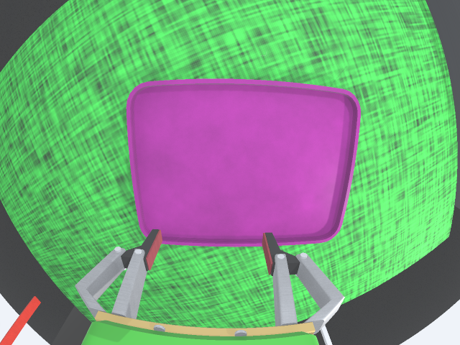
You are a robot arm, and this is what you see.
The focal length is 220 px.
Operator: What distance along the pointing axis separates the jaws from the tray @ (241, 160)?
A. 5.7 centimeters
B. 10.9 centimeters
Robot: B. 10.9 centimeters
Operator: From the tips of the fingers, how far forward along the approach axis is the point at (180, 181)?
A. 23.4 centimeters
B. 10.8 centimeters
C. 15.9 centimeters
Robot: B. 10.8 centimeters
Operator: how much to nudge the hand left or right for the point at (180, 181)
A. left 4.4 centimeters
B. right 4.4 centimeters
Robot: A. left 4.4 centimeters
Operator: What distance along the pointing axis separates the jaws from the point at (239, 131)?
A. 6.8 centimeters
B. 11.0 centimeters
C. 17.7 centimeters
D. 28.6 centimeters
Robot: B. 11.0 centimeters
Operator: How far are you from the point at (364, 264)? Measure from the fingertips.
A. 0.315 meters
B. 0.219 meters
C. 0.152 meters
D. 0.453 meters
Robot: A. 0.315 meters
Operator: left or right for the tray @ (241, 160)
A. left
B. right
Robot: B. right
